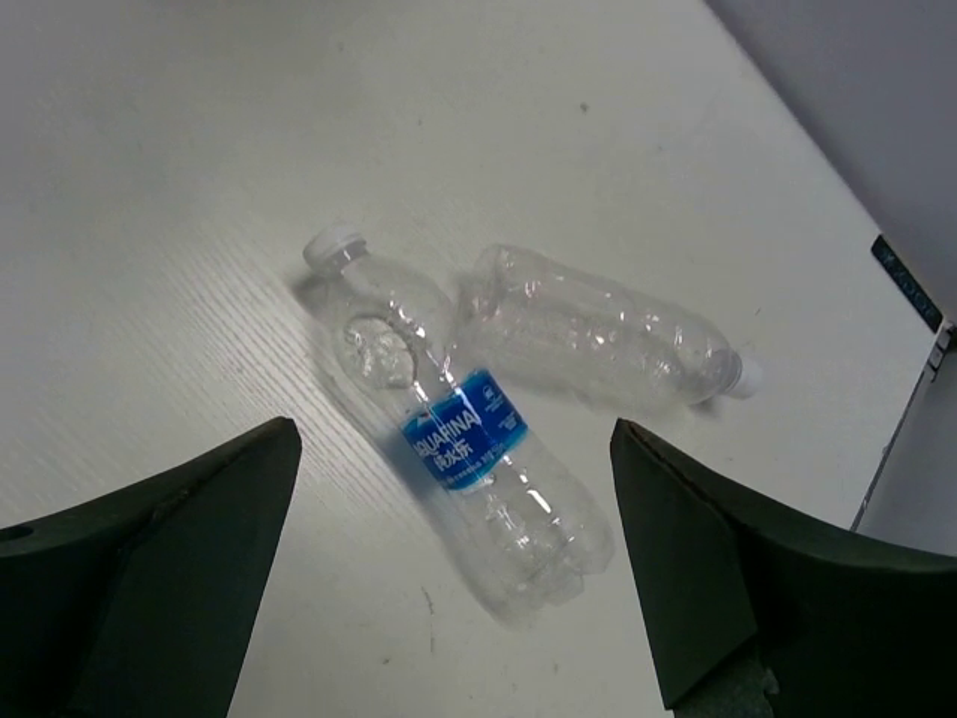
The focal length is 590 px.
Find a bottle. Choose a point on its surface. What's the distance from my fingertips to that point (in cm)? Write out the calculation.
Where the fingertips would meet: at (454, 433), depth ~ 14.9 cm
Bottle: at (549, 325), depth ~ 39.1 cm
Forward = object depth - fingertip depth = 39.1 - 14.9 = 24.2 cm
Right of the fingertips ~ 5.3 cm
Down from the fingertips ~ -4.5 cm
Straight-line distance = sqrt(forward**2 + right**2 + down**2) = sqrt(24.2**2 + 5.3**2 + (-4.5)**2) = 25.2 cm
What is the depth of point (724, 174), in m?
0.50
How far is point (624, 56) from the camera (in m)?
0.49
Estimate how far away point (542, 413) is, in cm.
37.5
